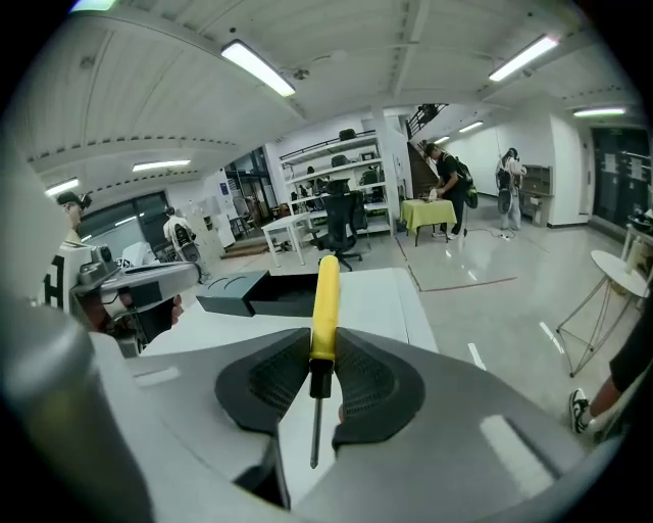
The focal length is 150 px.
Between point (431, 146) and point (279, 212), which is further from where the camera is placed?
point (279, 212)

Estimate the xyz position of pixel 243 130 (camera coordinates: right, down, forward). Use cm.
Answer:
(-182.4, -278.5, 262.8)

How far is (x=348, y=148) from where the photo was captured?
2.726m

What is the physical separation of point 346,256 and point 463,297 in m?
1.567

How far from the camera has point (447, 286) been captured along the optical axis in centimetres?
133.1

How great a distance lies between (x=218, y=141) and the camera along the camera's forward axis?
8.736 ft

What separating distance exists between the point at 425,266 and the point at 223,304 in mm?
2072

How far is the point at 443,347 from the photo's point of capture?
0.834m

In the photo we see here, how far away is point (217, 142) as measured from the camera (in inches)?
105.55

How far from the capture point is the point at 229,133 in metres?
2.520

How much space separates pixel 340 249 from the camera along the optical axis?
1913 mm

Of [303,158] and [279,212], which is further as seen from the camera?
[279,212]

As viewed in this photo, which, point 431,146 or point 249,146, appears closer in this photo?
point 431,146

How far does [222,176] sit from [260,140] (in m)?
2.550

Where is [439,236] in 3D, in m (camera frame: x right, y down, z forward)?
(2.042, -0.337, 2.384)

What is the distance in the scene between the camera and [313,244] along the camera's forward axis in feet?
6.883

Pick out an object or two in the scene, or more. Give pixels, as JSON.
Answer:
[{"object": "screwdriver", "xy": [324, 302]}]

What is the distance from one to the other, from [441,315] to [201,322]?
1.572 meters
